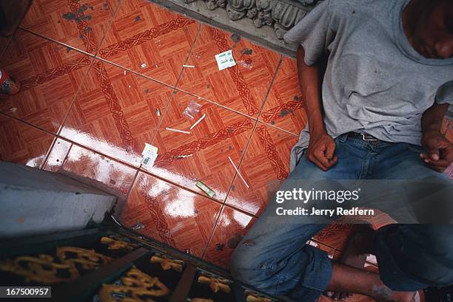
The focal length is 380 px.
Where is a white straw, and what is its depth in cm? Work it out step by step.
Position in the image: (238, 172)
Endpoints: (228, 156), (248, 187)
Size in pixels = sqrt((248 - 228)^2 + (187 - 156)^2) = 37 px
Actual size ≈ 12.5 cm
Distance = focal length * actual size / size in pixels = 380 * 12.5 / 37 = 128.4 cm
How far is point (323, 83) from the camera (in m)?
1.08
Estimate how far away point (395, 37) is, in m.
0.92
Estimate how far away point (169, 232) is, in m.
1.26
